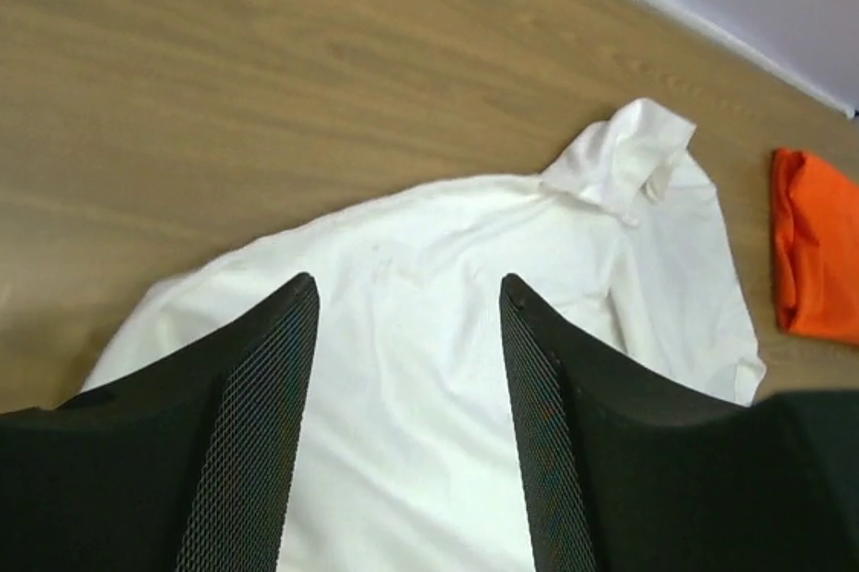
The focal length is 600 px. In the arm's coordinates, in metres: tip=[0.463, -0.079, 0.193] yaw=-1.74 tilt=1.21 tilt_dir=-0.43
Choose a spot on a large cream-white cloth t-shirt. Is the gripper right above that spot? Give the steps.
Large cream-white cloth t-shirt: at (405, 484)
Spot straight below the gripper: (218, 327)
Gap right in the picture ≈ 0.107 m
Gap up in the picture ≈ -0.079 m
Picture right, in the arm's axes = (cos(yaw), sin(yaw)) = (cos(-1.74), sin(-1.74)) = (-0.168, -0.986)
Picture up, in the arm's axes = (-sin(yaw), cos(yaw)) = (0.986, -0.168)
Move = gap right × picture right + gap up × picture up = 0.107 × (-0.168, -0.986) + (-0.079) × (0.986, -0.168) = (-0.096, -0.092) m
Goal = tip + move = (0.463, -0.079) + (-0.096, -0.092) = (0.367, -0.171) m
Length of the move = √((-0.096)² + (-0.092)²) = 0.133 m
Lined up (within 0.02 m)? 0.133 ≥ 0.02, so no
